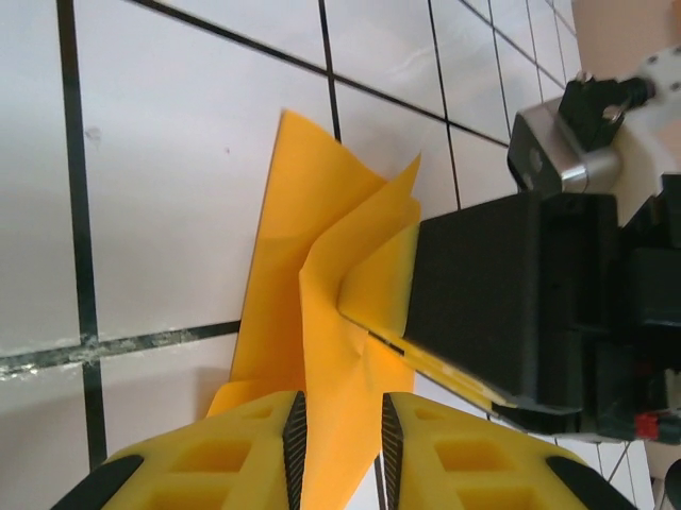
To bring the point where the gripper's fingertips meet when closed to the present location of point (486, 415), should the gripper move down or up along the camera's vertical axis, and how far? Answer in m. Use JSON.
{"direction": "down", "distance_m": 0.055}

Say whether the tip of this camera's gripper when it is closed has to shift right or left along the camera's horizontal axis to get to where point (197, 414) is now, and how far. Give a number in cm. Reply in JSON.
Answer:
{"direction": "left", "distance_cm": 4.2}

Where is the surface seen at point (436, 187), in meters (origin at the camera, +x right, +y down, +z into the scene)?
(0.055, -0.039, 0.234)

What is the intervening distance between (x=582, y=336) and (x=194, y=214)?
114 millimetres

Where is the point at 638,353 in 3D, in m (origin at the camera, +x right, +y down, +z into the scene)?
(0.078, 0.025, 0.108)

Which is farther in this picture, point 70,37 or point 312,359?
point 312,359

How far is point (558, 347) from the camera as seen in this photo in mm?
106

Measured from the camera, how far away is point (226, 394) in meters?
0.126

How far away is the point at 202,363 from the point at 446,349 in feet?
0.229

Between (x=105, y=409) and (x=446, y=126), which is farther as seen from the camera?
(x=446, y=126)

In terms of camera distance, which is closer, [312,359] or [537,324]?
[537,324]

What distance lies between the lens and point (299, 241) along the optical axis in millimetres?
155

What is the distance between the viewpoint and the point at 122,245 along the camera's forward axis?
111mm

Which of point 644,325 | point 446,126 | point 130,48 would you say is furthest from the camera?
point 446,126

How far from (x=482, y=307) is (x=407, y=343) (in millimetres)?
24

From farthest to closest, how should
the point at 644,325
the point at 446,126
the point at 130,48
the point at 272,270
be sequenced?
the point at 446,126, the point at 272,270, the point at 130,48, the point at 644,325

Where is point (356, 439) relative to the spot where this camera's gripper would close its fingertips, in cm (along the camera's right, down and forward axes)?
(0.6, 3.6, 6.9)

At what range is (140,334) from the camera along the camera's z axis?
0.112 meters

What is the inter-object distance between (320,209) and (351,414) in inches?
3.17

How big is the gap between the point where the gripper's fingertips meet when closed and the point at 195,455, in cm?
3.5

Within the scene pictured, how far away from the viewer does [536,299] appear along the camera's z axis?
4.33 inches

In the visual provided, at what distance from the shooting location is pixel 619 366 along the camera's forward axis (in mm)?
108

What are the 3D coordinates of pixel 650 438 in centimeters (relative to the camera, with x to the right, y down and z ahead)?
(7.9, 4.6, 10.6)

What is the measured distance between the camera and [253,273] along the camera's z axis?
5.49 inches

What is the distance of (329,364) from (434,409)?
0.249 feet

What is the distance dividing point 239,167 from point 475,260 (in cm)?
8.2

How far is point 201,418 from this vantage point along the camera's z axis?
0.395 ft
